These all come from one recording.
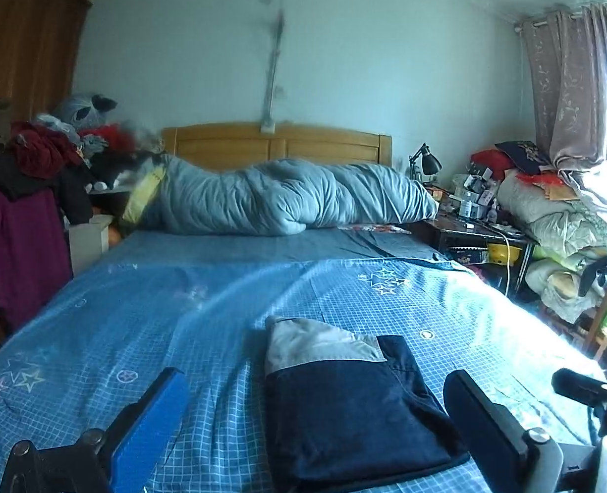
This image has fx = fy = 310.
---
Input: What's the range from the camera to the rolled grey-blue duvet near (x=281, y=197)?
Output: 1.32 meters
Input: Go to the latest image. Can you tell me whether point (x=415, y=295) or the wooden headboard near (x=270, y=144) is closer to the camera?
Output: point (x=415, y=295)
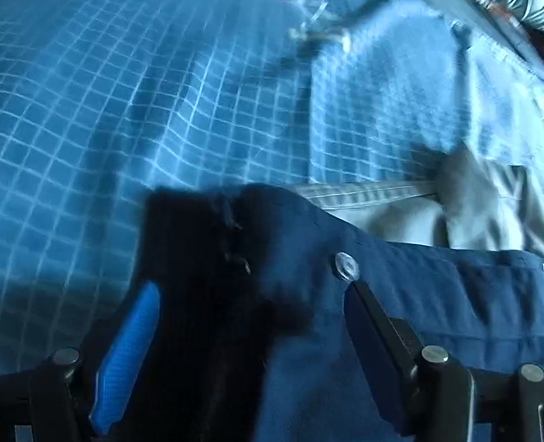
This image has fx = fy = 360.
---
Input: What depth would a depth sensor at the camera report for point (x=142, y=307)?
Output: 0.10 meters
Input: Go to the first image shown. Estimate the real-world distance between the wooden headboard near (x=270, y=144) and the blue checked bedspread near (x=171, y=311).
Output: 1.42 meters
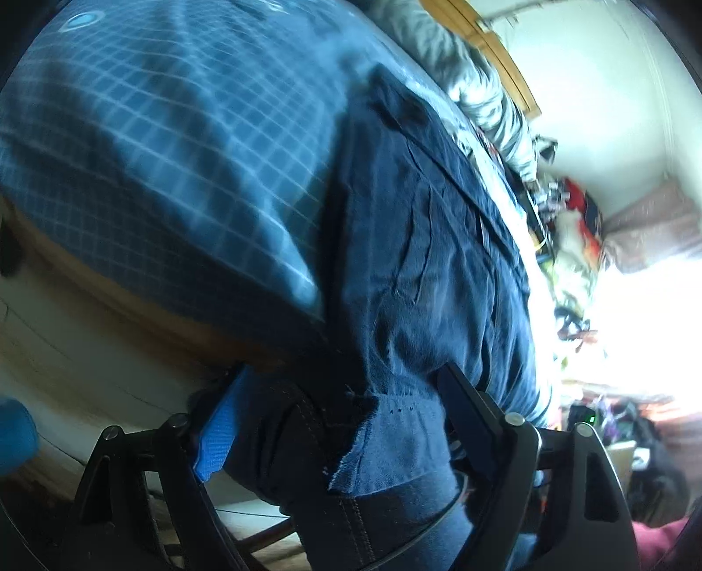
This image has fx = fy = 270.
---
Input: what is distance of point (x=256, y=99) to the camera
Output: 0.13 meters
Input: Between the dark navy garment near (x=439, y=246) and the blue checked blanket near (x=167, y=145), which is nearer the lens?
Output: the blue checked blanket
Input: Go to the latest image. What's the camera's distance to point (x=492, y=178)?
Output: 0.85 meters
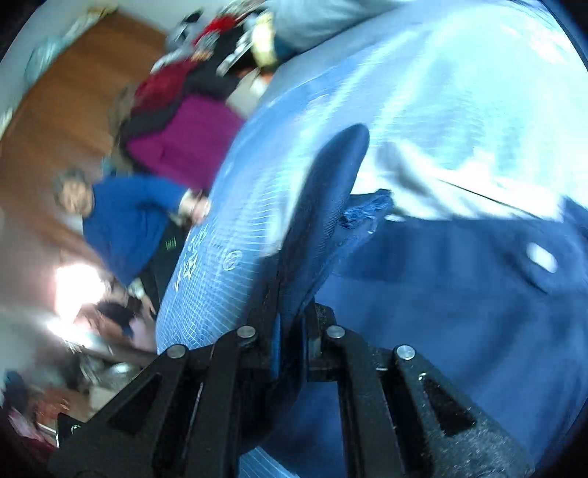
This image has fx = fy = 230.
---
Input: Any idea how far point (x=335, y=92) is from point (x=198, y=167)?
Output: 0.74 meters
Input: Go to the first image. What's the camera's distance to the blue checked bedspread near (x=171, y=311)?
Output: 0.73 meters
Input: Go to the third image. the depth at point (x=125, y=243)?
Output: 0.12 meters
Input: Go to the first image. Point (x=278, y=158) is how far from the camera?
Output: 1.91 meters
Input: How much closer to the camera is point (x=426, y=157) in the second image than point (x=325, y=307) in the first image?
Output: 0.49 meters
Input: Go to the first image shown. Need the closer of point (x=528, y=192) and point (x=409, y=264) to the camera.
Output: point (x=409, y=264)
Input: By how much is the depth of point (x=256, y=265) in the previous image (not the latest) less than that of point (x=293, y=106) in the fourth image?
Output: 0.35 meters
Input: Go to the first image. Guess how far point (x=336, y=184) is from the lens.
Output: 1.49 meters
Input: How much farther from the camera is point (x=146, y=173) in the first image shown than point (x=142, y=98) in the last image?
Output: 0.73 meters
